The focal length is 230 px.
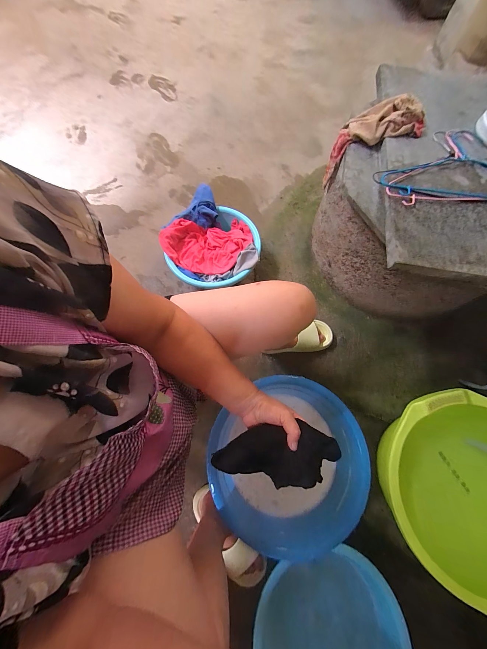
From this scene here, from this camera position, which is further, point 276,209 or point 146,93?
point 146,93

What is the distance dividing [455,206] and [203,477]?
0.932 m

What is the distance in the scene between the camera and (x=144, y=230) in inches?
37.22

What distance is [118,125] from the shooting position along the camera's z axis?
1076 millimetres

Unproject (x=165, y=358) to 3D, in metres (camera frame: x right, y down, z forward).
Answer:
(-0.116, 0.051, 0.348)

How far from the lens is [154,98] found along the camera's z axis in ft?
3.887

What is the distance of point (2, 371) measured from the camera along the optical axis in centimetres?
14.3

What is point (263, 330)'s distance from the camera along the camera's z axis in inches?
14.58

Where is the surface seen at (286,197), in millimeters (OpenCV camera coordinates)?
(186, -549, 1009)

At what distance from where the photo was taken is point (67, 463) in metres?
0.194

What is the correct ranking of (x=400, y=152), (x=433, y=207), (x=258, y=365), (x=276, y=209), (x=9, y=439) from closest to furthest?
(x=9, y=439) < (x=433, y=207) < (x=400, y=152) < (x=258, y=365) < (x=276, y=209)

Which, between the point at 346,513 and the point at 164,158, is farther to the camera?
the point at 164,158

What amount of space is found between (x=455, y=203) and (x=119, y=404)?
70.5 centimetres

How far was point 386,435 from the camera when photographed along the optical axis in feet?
1.913

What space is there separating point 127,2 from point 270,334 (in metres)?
2.289

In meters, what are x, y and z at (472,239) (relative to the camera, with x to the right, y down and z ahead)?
(0.459, -0.171, 0.467)

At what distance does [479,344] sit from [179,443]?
91.4 cm

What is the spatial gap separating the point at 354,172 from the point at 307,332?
0.446m

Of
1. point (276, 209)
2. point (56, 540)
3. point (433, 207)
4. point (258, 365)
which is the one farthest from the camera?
point (276, 209)

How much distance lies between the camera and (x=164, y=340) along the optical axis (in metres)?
0.333

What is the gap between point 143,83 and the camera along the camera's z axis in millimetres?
1164

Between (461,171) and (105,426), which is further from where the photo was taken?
(461,171)

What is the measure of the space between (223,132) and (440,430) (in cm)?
147.2
